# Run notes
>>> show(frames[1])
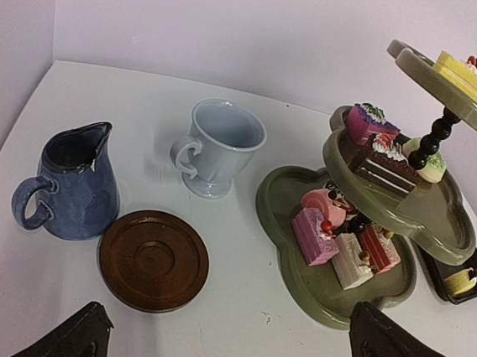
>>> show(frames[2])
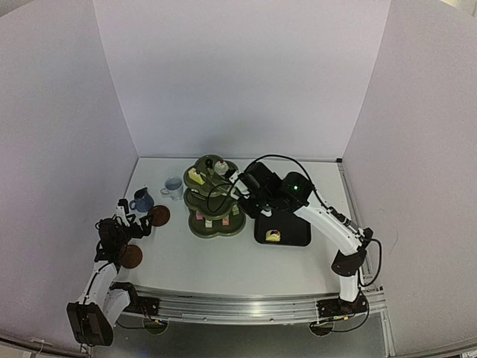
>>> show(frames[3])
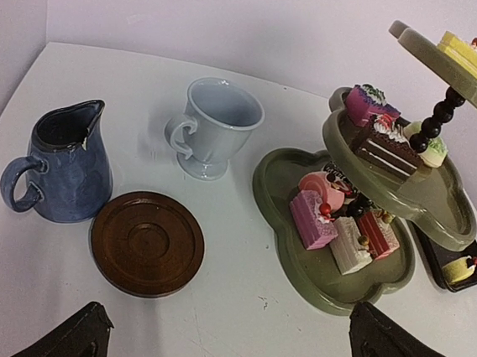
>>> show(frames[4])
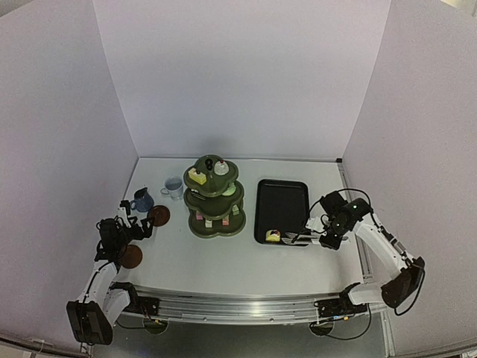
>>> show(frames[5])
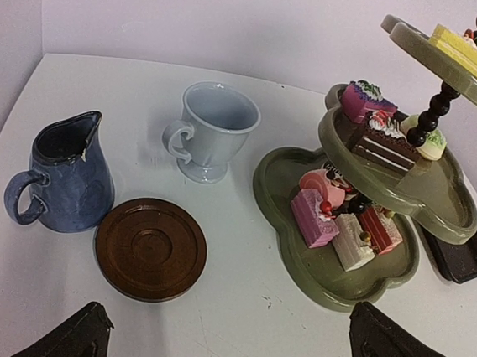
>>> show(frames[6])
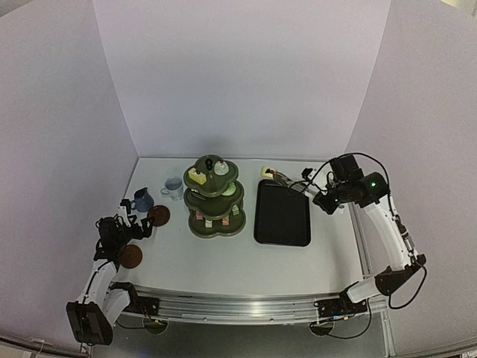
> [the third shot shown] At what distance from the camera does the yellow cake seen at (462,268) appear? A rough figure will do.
38 centimetres
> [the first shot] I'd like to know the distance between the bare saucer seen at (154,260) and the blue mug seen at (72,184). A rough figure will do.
11 centimetres
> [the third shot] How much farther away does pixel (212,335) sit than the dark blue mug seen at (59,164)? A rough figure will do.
3 centimetres
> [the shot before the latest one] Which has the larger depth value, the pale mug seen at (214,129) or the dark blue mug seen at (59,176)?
the pale mug
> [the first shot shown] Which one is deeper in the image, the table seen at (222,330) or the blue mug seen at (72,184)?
the table
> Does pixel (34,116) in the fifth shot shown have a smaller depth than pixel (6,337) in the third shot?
no
